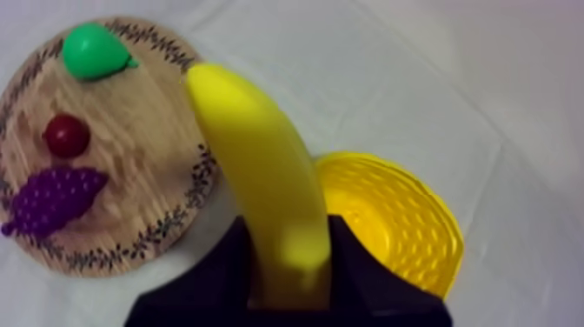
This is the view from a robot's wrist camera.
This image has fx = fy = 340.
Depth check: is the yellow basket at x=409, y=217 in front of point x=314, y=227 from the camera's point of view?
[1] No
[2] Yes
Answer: 1
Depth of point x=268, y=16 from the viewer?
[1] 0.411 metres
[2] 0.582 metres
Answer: 1
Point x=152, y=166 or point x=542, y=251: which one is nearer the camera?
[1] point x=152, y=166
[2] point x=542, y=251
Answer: 1
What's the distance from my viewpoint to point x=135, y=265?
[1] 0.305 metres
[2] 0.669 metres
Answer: 1
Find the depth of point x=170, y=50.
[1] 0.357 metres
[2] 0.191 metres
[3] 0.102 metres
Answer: 1
